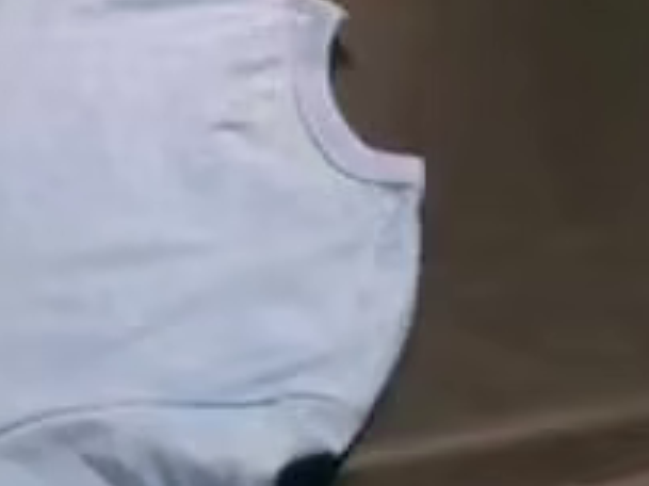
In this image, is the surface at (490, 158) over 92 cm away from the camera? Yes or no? No.
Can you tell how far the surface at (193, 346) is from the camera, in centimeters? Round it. About 36 cm.
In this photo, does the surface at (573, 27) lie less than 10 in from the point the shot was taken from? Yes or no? No.
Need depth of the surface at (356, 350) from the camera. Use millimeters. About 352 mm.
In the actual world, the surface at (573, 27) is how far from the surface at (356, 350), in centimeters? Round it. About 27 cm.
